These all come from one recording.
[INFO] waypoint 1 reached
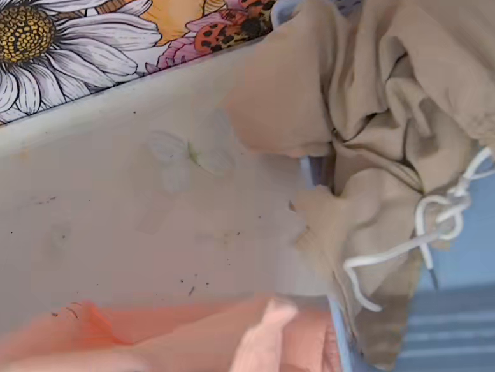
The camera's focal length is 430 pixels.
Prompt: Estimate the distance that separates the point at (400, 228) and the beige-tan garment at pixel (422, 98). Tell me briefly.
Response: Looks like 3.8 in.

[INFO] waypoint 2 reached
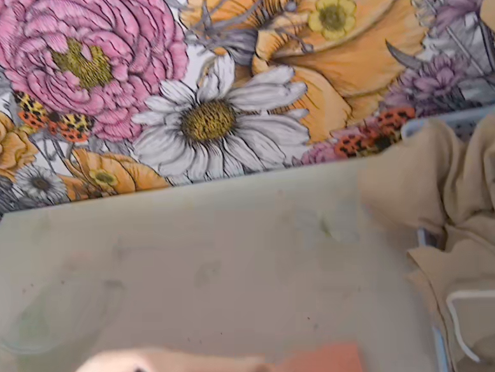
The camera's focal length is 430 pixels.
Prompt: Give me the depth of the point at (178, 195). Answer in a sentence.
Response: That's 32.5 in.

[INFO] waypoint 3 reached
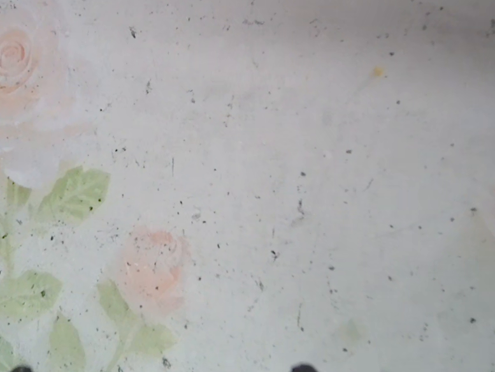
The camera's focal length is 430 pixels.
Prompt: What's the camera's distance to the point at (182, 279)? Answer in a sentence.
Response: It's about 9.3 in away.

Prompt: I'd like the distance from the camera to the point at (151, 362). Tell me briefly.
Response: Close to 9.6 in.

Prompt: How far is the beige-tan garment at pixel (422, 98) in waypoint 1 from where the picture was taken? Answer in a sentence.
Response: It's about 14.5 in away.

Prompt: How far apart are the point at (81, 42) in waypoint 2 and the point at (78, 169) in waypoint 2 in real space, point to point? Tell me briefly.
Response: Best guess: 12.4 in.

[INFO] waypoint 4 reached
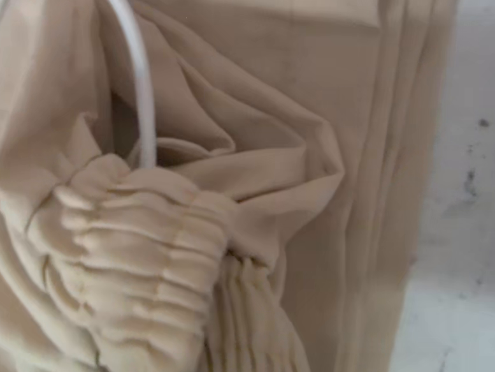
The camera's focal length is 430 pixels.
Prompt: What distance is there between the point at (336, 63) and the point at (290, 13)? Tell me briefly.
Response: Straight line: 0.7 in.

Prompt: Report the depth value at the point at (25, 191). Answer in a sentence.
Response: Its depth is about 3.6 in.

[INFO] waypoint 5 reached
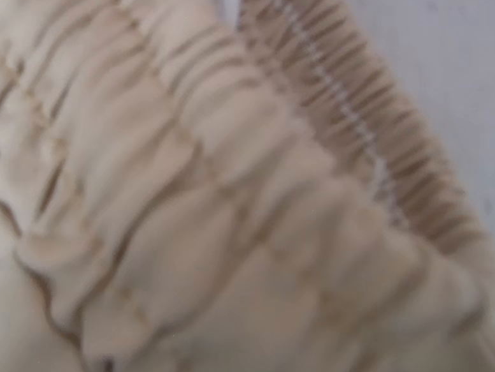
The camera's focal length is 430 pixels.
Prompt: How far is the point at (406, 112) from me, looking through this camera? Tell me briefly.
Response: Approximately 3.6 in.

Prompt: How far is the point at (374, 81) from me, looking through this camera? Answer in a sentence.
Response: The depth is 3.5 in.

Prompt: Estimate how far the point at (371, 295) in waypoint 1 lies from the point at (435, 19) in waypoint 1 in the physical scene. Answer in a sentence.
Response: I'd say 8.3 in.

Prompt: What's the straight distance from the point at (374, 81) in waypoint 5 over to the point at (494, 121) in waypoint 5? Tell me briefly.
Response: Straight line: 1.0 in.

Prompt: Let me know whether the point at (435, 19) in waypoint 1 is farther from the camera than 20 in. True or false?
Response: False.

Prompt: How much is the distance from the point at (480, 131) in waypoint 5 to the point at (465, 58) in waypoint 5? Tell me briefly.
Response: Roughly 0.6 in.

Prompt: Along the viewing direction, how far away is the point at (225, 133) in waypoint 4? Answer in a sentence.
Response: It's 4.8 in away.

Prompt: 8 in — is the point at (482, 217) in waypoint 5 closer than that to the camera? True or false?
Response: True.

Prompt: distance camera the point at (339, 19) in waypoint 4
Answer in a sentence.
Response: It's roughly 4.8 in from the lens.

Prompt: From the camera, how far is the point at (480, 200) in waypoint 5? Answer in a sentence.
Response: It's about 4.0 in away.

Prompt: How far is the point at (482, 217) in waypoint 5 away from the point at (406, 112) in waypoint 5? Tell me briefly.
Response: 1.1 in or so.

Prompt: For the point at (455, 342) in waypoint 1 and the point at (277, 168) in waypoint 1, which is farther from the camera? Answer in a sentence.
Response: The point at (277, 168) in waypoint 1 is further away.

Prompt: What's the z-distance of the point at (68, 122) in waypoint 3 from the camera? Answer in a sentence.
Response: The camera is 9.4 in from the point at (68, 122) in waypoint 3.

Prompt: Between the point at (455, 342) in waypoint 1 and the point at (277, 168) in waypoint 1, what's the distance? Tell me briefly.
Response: Around 8.0 in.

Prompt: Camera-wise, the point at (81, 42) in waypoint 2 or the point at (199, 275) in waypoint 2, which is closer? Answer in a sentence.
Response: The point at (81, 42) in waypoint 2 is the nearer one.

